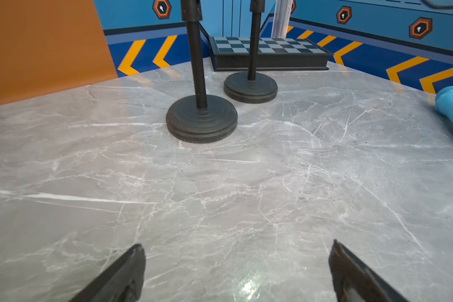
Cam view up-or-down from the tool axis for the dark pole at 190,3 - up
the dark pole at 190,3 left-right relation to gripper - left
